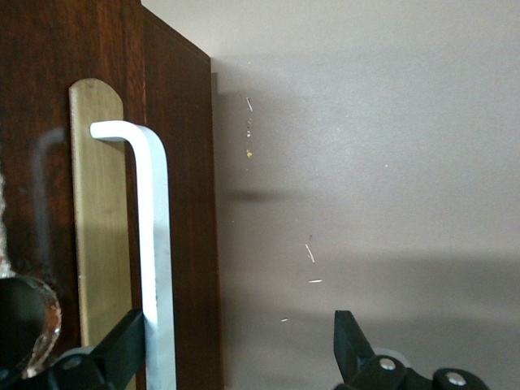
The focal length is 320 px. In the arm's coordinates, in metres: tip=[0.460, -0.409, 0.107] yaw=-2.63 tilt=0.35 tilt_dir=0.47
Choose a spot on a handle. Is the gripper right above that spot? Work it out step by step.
Handle: pixel (155, 244)
Where the gripper would land: (296, 260)
Gap right in the image ≈ -0.021 m
Gap up in the image ≈ 0.046 m
Image right, in the arm's axes = (cos(yaw), sin(yaw)) = (cos(-2.63), sin(-2.63)) = (-0.872, -0.490)
Image up, in the arm's axes = (-sin(yaw), cos(yaw)) = (0.490, -0.872)
Move = gap right * image right + gap up * image up = -0.021 * (-0.872, -0.490) + 0.046 * (0.490, -0.872) = (0.041, -0.030) m
Goal = tip + move = (0.460, -0.409) + (0.041, -0.030) = (0.501, -0.439) m
Distance to move = sqrt(0.041^2 + (-0.030)^2) = 0.051 m
Lined up (within 0.02 m)? 0.051 >= 0.02, so no
